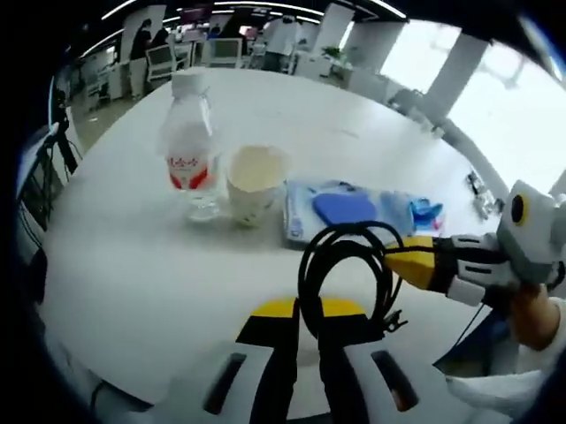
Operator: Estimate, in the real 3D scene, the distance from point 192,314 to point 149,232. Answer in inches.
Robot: 4.8 in
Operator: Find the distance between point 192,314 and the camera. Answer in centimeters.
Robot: 15.5 cm
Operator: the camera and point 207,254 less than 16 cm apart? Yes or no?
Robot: No
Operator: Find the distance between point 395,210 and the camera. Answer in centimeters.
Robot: 30.5 cm
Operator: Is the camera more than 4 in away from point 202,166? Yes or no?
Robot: Yes
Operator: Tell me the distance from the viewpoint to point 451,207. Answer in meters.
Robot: 0.453 m
